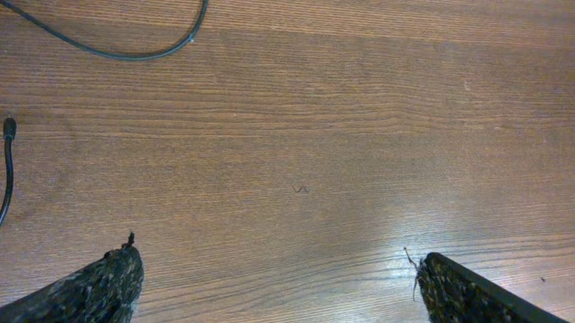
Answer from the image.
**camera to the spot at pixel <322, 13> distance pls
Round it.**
31 centimeters

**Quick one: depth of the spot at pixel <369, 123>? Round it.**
32 centimeters

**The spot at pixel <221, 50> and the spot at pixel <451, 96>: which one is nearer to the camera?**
the spot at pixel <221, 50>

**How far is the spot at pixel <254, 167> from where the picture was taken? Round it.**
29 centimeters

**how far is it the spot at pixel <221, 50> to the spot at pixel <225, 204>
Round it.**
15 centimeters

